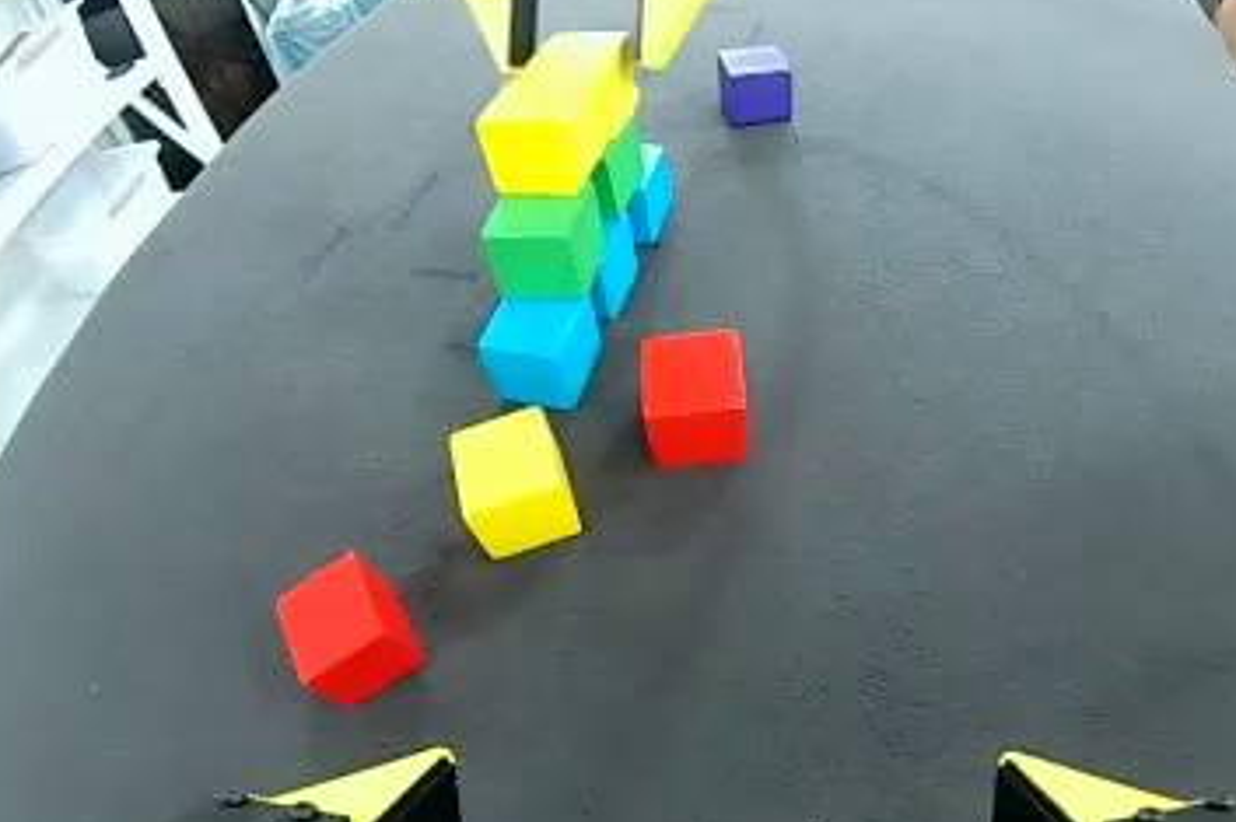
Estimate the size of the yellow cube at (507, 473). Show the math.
Actual size ≈ 4.1 cm
Opposite edges: (490, 420), (532, 546)
Size in pixels = √((532 − 490)² + (546 − 420)²) = 133 px
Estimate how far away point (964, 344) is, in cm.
25.8
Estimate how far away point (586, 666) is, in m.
0.21
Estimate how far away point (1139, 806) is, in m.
0.08
